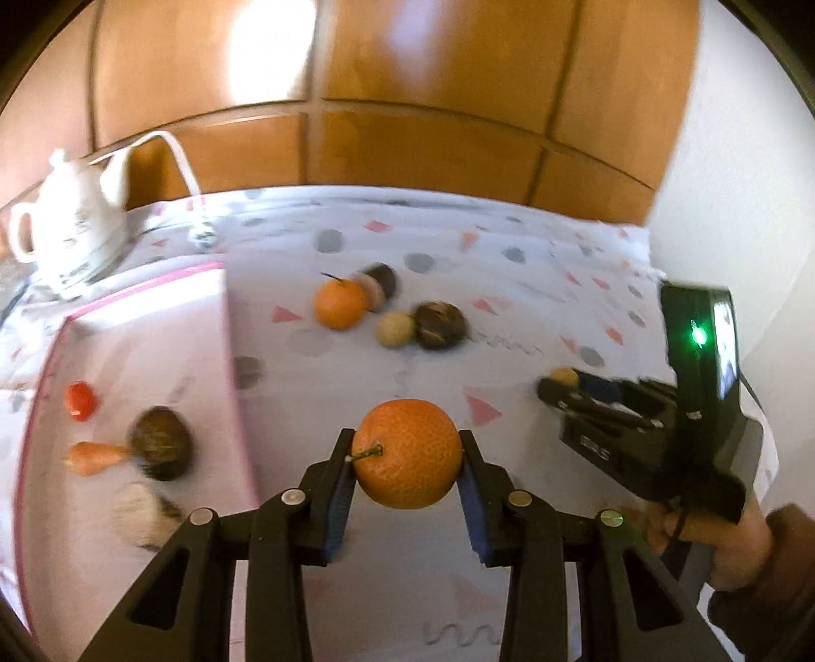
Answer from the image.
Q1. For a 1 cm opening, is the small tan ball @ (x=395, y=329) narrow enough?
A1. no

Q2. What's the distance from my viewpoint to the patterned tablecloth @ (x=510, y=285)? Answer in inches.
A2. roughly 12.9 in

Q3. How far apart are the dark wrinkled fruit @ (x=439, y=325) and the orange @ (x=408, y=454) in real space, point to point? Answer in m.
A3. roughly 0.152 m

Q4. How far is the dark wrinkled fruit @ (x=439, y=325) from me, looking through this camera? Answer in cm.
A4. roughly 23.3 cm

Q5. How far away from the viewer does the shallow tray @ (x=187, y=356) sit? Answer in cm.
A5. roughly 18.9 cm

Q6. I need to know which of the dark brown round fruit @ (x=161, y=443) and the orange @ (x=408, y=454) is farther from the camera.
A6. the dark brown round fruit

